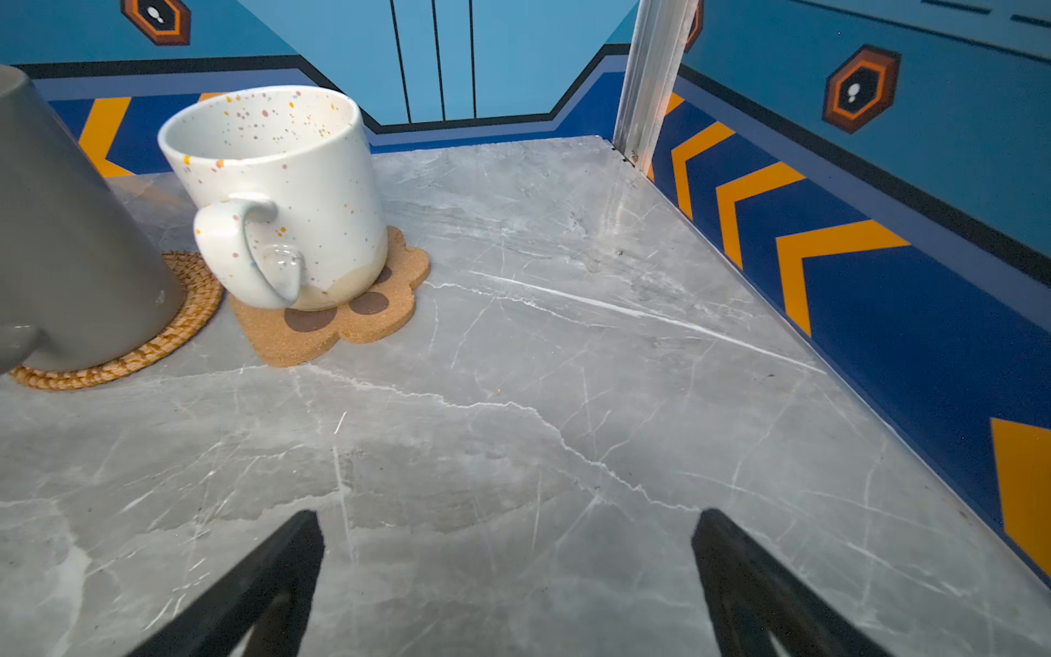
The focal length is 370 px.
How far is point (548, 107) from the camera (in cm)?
43.4
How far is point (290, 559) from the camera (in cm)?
8.2
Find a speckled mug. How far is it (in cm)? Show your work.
Pixel: (295, 188)
Edges: (193, 220), (375, 179)
Apparent span = sqrt((375 - 193)^2 + (220 - 179)^2) = 187 px
Physical span ≈ 8.6 cm
Depth = focal length * physical span / apparent span = 370 * 8.6 / 187 = 17.0 cm
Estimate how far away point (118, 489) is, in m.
0.17
